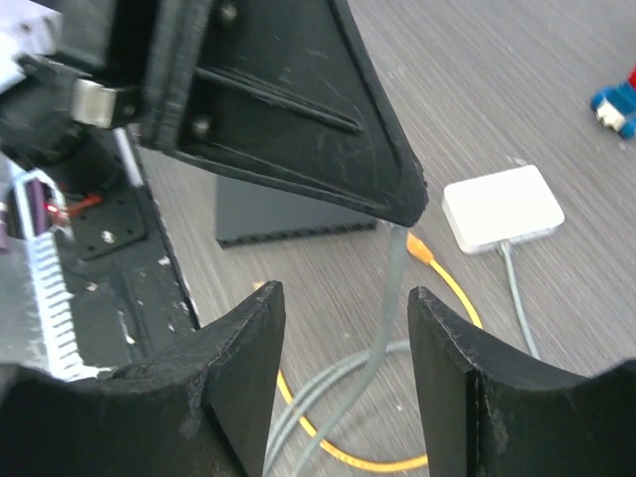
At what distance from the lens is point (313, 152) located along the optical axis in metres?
0.127

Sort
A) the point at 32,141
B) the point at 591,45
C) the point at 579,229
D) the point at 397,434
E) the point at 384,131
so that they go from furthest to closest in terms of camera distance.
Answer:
the point at 591,45 → the point at 579,229 → the point at 32,141 → the point at 397,434 → the point at 384,131

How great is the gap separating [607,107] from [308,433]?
0.460m

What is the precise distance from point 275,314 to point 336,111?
2.43 inches

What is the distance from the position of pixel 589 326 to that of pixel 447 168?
211mm

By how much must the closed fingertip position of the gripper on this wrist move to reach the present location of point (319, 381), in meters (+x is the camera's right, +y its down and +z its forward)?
(-0.008, 0.104, 0.225)

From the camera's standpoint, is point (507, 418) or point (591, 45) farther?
point (591, 45)

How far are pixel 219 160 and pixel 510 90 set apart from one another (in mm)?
491

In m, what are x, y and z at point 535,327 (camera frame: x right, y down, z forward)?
(0.199, 0.081, 0.375)

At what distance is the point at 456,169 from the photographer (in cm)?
46.1

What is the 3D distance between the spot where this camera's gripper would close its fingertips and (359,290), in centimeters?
26.3

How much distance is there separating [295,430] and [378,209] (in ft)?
0.922

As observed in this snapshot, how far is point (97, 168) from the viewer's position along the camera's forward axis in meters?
0.457

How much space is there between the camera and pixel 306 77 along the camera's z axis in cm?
11.9

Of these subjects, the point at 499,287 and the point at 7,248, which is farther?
the point at 7,248

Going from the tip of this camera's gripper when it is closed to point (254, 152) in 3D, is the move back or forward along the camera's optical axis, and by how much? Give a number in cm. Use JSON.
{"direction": "back", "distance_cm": 2.3}

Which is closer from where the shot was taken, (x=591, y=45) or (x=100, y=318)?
(x=100, y=318)

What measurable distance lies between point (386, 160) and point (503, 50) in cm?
51.1

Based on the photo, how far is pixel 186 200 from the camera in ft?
1.560

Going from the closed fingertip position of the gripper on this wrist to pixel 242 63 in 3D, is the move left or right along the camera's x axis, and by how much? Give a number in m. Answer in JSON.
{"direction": "left", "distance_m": 0.029}

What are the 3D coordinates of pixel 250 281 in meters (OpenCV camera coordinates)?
(-0.064, 0.042, 0.424)

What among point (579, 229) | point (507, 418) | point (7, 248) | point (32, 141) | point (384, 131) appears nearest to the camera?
point (507, 418)

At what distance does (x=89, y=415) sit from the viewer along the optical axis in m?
0.045

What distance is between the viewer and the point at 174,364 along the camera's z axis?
3.17 inches

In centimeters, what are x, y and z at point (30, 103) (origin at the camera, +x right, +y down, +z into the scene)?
(-23.1, -10.9, 36.6)

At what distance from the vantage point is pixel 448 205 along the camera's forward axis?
420 millimetres

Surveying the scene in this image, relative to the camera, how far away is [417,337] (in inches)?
4.67
